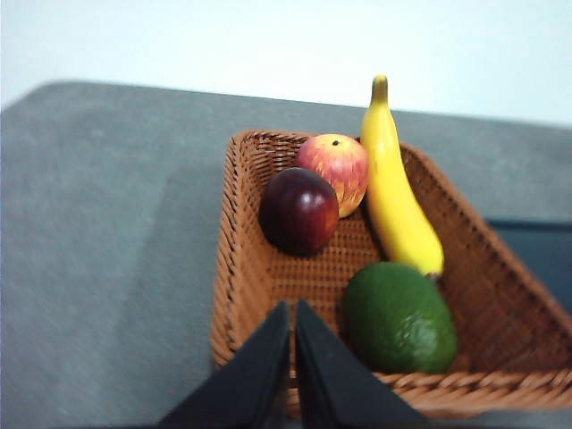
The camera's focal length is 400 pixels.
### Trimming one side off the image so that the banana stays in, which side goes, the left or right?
left

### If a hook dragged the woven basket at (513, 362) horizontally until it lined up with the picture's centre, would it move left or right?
left

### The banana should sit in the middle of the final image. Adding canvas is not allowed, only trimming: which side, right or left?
left

